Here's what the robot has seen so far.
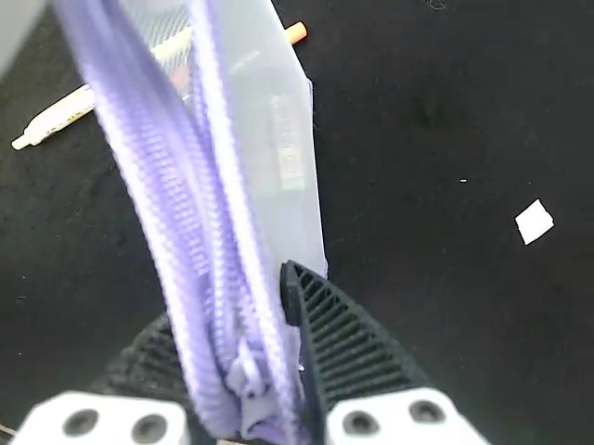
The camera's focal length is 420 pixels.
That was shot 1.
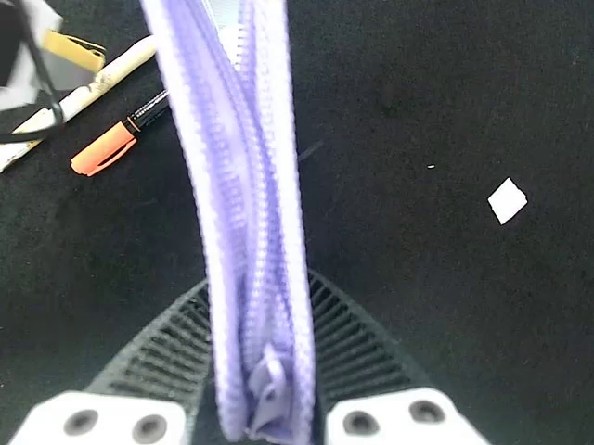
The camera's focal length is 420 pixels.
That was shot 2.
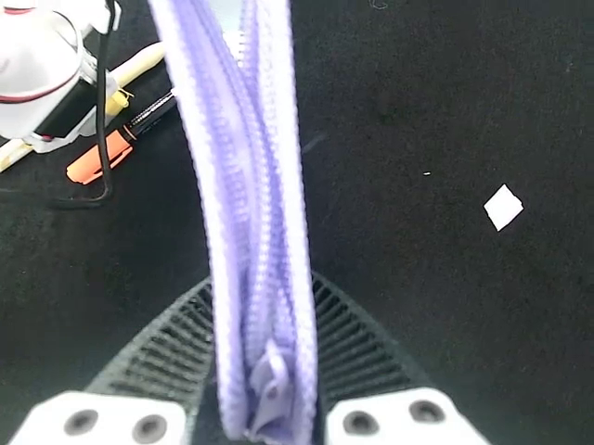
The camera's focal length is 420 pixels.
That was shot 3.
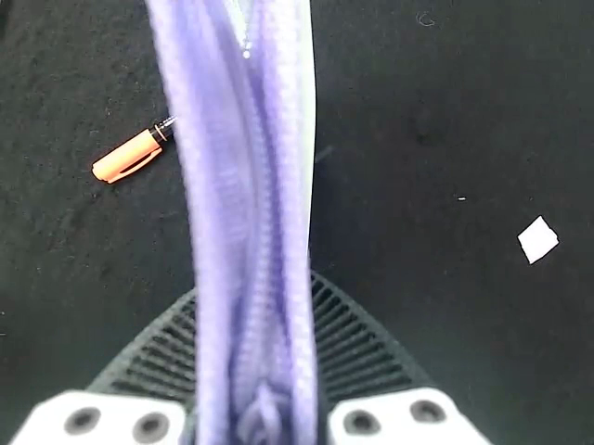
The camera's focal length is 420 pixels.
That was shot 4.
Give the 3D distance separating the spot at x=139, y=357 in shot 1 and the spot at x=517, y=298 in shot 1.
0.267 m
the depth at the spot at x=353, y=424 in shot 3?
0.077 m
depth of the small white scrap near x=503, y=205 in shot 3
0.275 m
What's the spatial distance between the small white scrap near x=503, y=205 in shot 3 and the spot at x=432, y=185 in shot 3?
0.048 m
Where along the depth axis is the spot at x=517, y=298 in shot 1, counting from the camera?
0.283 m
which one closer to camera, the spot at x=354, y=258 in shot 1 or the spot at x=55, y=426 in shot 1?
The spot at x=55, y=426 in shot 1
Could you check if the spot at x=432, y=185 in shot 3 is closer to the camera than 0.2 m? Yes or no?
No
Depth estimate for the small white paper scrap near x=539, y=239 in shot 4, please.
0.262 m
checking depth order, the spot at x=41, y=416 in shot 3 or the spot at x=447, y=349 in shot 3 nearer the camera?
The spot at x=41, y=416 in shot 3
